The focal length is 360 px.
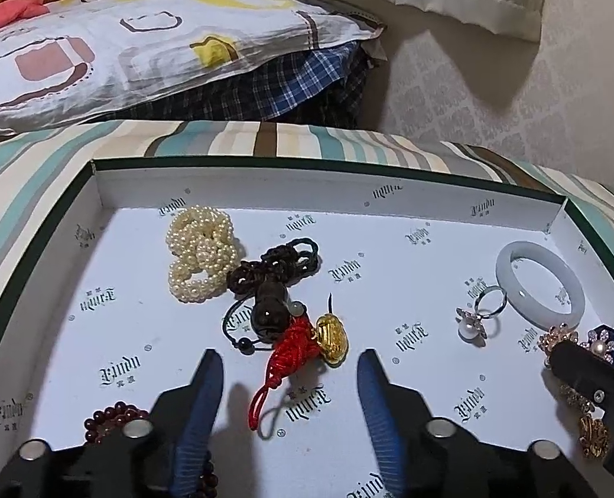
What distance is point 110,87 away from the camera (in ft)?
1.421

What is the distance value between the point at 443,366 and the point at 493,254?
98mm

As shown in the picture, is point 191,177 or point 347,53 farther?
point 347,53

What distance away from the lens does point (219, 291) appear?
0.538ft

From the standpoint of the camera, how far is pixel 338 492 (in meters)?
0.106

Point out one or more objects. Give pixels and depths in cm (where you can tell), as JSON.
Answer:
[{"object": "white printed tray", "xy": [350, 454], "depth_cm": 11.8}, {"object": "red-corded gold charm", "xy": [328, 336], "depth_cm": 14.5}, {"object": "dark bead pendant", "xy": [266, 295], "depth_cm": 15.2}, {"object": "pearl strand", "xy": [199, 255]}]

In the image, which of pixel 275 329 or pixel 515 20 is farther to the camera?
pixel 515 20

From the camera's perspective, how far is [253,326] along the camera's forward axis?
0.146 meters

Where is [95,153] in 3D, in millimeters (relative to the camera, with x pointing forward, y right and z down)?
(247, -166, -79)

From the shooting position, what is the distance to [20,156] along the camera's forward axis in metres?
0.248

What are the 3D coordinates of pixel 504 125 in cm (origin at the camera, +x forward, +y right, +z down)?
(71.0, 45.0, -28.6)

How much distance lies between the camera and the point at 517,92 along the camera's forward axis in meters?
0.648

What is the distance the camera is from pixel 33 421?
0.337ft

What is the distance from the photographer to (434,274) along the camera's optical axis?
0.630 ft

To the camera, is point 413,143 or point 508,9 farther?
point 508,9

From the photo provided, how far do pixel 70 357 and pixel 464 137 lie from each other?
88.7 centimetres

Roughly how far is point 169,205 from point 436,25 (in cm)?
78.7

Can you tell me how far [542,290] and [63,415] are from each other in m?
0.262
